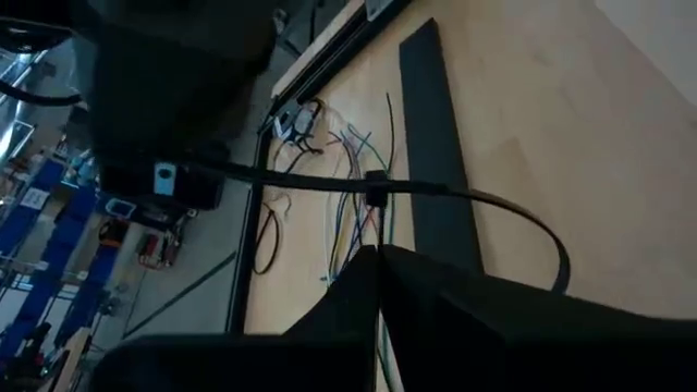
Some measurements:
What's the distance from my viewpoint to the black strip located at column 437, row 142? From the lens, the black strip located at column 437, row 142 is about 12.4 in away.
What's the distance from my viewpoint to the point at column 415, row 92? From the lens, the point at column 415, row 92 is about 14.4 in away.
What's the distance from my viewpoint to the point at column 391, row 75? From the lens, the point at column 391, row 75 is about 16.7 in away.
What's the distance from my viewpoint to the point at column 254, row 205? From the lens, the point at column 254, row 205 is about 22.3 in away.
